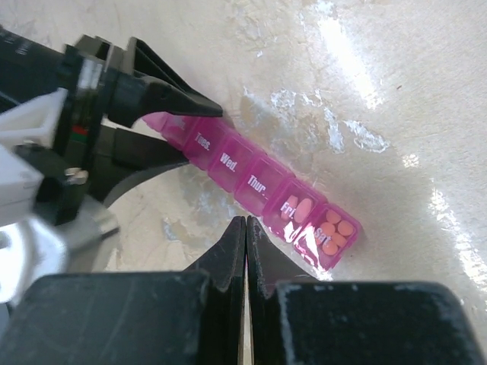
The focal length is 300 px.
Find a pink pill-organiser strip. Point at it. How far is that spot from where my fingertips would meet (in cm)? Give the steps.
Where the fingertips would meet: at (246, 223), depth ~ 14.9 cm
Pink pill-organiser strip: at (297, 213), depth ~ 20.2 cm
Forward = object depth - fingertip depth = 20.2 - 14.9 = 5.3 cm
Right of the fingertips ~ 3.3 cm
Down from the fingertips ~ 0.0 cm
Total distance = sqrt(forward**2 + right**2 + down**2) = sqrt(5.3**2 + 3.3**2 + 0.0**2) = 6.2 cm
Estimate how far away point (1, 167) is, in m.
0.089
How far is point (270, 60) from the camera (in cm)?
22.9
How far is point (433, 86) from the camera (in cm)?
18.2
